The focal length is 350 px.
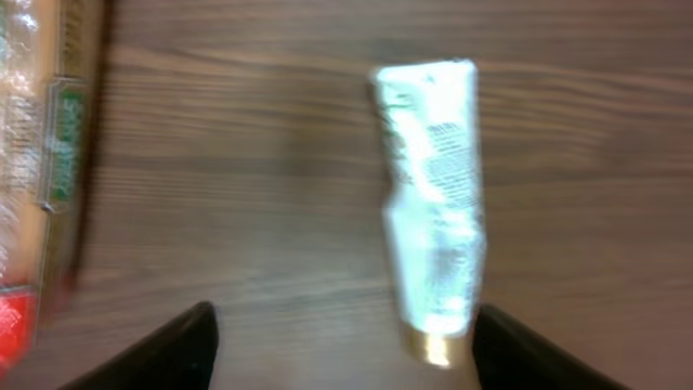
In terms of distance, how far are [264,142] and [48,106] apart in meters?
0.123

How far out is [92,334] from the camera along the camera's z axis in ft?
0.949

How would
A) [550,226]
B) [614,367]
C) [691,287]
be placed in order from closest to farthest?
[550,226] < [691,287] < [614,367]

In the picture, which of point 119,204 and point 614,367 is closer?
point 119,204

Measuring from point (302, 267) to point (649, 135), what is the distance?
286 mm

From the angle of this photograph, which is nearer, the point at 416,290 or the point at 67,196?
the point at 67,196

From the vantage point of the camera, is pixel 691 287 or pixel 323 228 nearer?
pixel 323 228

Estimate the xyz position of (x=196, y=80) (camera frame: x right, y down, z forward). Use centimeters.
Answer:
(-9.9, -7.6, 23.6)

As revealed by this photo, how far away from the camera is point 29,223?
8.06 inches

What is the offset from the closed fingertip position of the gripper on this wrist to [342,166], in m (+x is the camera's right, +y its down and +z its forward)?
(0.000, -0.055, 0.164)

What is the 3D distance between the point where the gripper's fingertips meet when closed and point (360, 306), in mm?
210

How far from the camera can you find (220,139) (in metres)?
0.248

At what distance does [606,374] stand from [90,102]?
48.6 centimetres

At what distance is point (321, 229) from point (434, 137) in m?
0.109

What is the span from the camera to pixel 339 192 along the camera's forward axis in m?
0.265

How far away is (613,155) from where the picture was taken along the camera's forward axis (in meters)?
0.268

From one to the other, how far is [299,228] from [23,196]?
0.549 feet

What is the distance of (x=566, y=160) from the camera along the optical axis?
0.877 ft

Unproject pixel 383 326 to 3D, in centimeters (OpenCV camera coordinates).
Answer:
(3.5, 11.5, 30.3)

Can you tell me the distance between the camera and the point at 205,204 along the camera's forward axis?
0.858 feet

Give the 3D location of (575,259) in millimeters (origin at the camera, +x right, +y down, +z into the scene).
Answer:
(196, 56, 293)

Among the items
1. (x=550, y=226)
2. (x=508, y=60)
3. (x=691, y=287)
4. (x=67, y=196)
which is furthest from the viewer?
(x=691, y=287)

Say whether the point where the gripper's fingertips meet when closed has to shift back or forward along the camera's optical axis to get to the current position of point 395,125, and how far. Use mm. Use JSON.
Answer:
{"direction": "forward", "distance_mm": 148}

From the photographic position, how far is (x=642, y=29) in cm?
24.3

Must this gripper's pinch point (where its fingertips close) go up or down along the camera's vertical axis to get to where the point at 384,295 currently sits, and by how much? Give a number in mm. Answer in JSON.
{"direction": "down", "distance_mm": 50}

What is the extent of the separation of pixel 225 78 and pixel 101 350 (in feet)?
0.827

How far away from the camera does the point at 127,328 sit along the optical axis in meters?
0.289
